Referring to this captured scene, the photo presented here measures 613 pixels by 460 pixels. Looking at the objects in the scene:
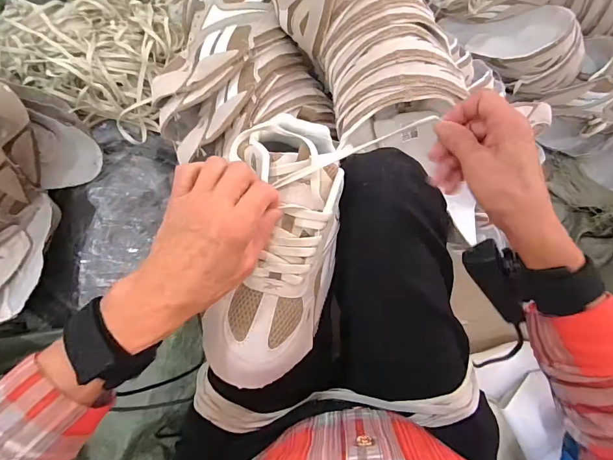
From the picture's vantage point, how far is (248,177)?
292mm

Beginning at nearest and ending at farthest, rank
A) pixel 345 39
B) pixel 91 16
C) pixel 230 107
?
pixel 345 39 → pixel 230 107 → pixel 91 16

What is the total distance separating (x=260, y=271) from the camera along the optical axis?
33.1cm

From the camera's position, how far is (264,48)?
44.7 centimetres

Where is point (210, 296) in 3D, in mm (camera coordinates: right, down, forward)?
(-67, 46, 278)

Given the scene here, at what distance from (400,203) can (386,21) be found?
0.228 meters

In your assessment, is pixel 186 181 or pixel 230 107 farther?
pixel 230 107

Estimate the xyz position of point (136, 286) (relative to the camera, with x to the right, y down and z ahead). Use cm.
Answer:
(-11.3, 3.6, 26.5)

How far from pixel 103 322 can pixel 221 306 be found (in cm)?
9.2

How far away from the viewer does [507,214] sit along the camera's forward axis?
0.251 m

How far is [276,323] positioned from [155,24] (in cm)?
69.9

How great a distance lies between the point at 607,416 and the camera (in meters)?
0.248

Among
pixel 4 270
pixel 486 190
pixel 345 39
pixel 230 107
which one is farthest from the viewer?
pixel 4 270

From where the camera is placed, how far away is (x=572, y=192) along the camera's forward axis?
723 mm

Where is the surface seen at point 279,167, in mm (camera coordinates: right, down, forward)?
(-23, -58, 331)

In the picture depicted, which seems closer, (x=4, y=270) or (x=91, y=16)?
(x=4, y=270)

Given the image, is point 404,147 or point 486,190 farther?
point 404,147

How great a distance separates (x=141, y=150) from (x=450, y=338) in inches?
24.24

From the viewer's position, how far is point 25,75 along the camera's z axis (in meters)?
0.675

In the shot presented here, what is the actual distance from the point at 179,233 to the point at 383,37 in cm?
31.5

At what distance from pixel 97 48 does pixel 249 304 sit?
61.3 centimetres

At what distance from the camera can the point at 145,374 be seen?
0.657m

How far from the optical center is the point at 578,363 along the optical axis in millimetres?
252
